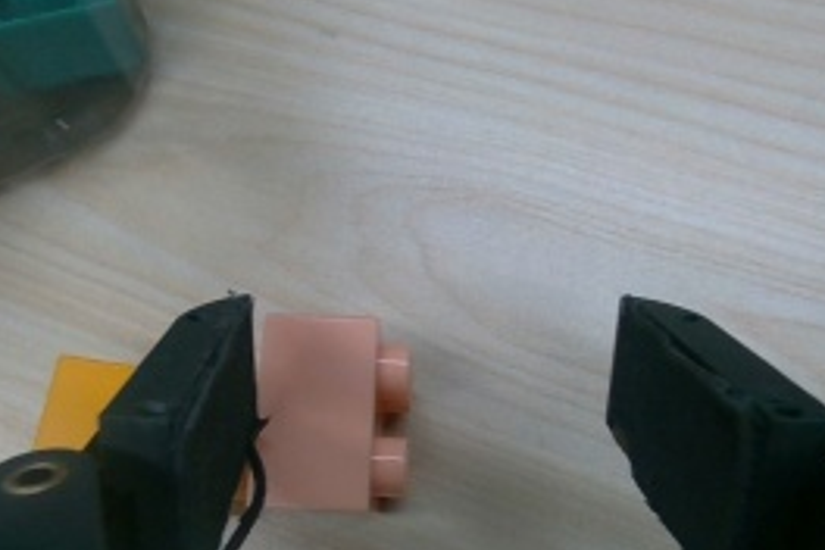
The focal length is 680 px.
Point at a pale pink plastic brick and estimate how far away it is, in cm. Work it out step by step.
Location: (326, 410)
Endpoints: (334, 317), (334, 510)
Size in pixels = 510 − 317 = 193 px
True size ≈ 3.1 cm
Distance from the camera = focal length × true size / size in pixels = 680 × 3.1 / 193 = 10.9 cm
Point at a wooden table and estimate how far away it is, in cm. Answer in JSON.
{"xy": [654, 114], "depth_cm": 15.7}
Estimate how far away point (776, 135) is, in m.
0.153
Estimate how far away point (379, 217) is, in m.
0.154
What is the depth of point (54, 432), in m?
0.097
